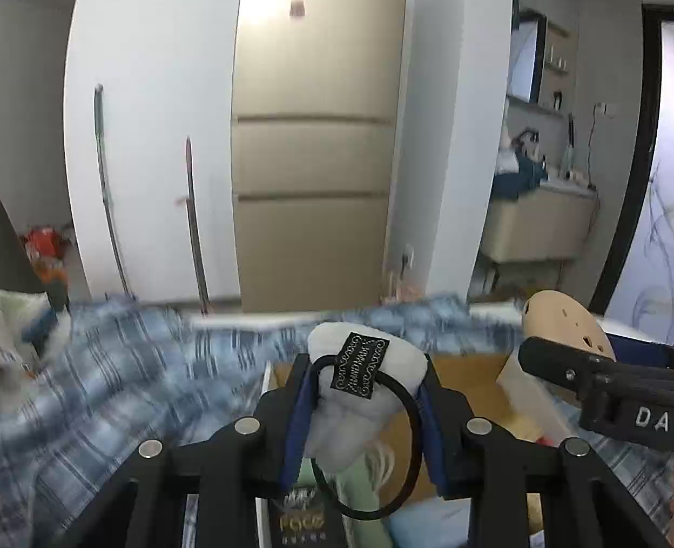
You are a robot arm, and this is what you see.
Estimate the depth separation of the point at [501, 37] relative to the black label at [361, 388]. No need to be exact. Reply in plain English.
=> Seen from the camera, the point at [501, 37] lies further off than the black label at [361, 388] by about 0.85 m.
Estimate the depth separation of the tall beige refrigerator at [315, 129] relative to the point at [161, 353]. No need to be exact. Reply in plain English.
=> Seen from the camera, the tall beige refrigerator at [315, 129] lies further off than the point at [161, 353] by about 0.63 m.
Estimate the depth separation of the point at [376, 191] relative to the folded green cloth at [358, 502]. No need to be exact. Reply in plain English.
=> Seen from the camera, the point at [376, 191] lies further off than the folded green cloth at [358, 502] by about 0.91 m.
